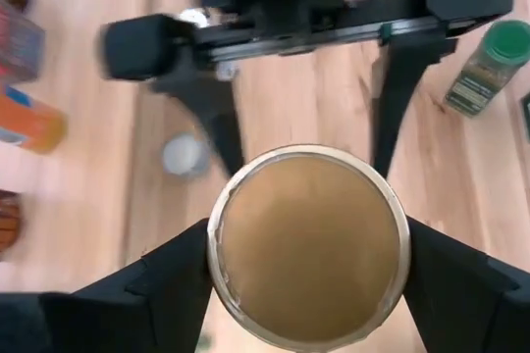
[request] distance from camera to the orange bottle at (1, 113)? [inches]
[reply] Approximately 9.8 inches
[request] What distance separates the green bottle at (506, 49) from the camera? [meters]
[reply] Approximately 0.278 meters
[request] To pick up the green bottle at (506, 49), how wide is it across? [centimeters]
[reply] Approximately 4.2 centimeters
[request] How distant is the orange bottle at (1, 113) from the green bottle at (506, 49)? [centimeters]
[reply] Approximately 42.8 centimeters
